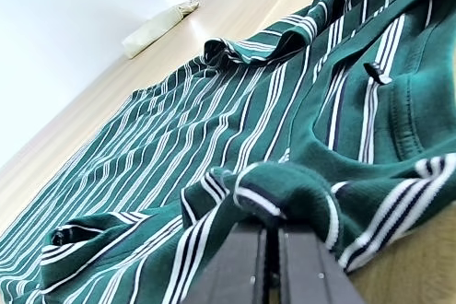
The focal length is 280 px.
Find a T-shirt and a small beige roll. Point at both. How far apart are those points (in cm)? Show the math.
T-shirt: at (321, 122), depth ≈ 15.7 cm
Small beige roll: at (155, 28), depth ≈ 69.7 cm
Offset in the image plane ≈ 47.5 cm
Depth offset = 69.7 - 15.7 = 54.0 cm
Total distance = √(offset in the image plane² + depth offset²) = √(47.5² + 54.0²) = 71.9 cm
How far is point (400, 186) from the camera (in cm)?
8.5
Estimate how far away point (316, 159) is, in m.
0.129
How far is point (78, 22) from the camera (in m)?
0.715
